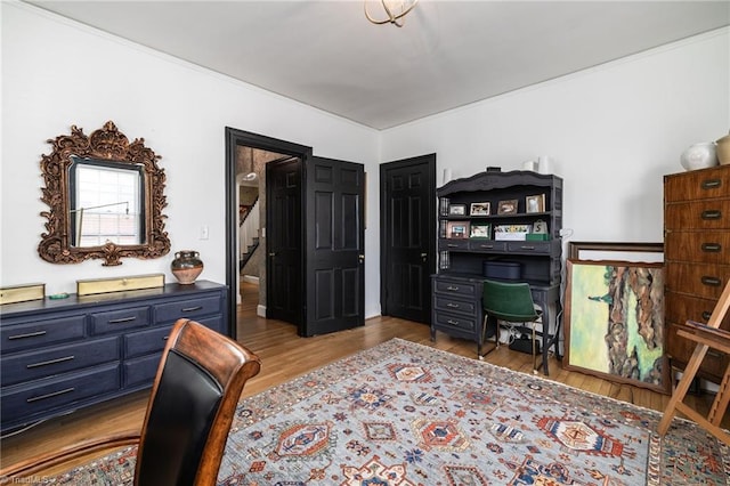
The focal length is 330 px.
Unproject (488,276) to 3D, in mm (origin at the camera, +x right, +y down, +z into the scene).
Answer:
(1354, 368, 3609)

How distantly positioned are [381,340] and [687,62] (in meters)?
3.76

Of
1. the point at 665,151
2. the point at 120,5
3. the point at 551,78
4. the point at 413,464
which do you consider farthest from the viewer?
the point at 551,78

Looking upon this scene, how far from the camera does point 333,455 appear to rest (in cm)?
187

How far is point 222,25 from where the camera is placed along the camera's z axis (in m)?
2.53

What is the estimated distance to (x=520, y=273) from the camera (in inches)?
138

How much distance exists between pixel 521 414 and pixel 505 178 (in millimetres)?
2170

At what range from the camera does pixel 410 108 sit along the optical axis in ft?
13.8

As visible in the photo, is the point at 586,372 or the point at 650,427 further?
the point at 586,372

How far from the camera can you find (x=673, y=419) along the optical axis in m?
2.19

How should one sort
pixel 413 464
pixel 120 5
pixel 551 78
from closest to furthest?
pixel 413 464
pixel 120 5
pixel 551 78

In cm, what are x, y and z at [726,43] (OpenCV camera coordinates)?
(278, -153, 254)

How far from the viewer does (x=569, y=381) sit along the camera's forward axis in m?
2.79

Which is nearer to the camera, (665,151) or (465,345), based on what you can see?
(665,151)

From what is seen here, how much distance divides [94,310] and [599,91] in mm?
4515

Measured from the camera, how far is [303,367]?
306 centimetres

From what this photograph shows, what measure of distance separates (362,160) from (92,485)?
418 centimetres

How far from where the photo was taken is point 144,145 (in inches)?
110

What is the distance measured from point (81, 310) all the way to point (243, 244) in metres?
7.09

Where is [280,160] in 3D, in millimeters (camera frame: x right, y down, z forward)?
(-1212, -1180, 4707)

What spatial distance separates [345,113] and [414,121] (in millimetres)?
994

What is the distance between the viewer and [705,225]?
2.19m

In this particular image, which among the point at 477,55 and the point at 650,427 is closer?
the point at 650,427
